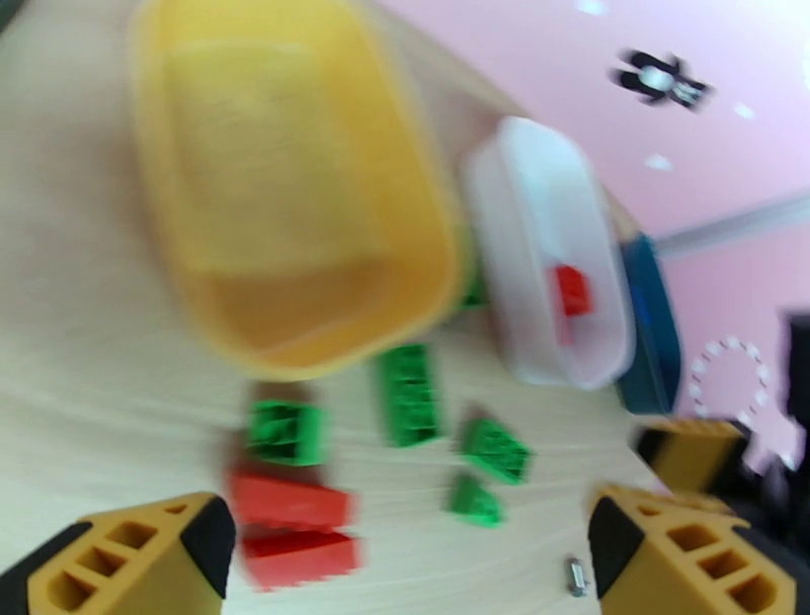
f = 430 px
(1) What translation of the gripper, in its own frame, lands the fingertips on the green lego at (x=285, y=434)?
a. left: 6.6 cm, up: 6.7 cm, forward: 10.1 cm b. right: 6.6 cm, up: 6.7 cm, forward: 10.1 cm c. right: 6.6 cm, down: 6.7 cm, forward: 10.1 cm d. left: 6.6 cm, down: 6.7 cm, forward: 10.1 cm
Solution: d
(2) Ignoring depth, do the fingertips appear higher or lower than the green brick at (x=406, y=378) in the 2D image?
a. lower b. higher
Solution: a
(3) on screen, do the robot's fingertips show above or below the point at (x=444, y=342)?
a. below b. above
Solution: a
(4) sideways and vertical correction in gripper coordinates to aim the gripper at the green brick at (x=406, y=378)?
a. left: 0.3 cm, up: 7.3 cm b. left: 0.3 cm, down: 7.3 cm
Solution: b
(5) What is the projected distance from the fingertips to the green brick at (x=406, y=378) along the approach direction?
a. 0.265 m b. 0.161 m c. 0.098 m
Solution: b
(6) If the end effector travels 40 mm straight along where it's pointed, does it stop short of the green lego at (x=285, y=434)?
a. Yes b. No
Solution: a
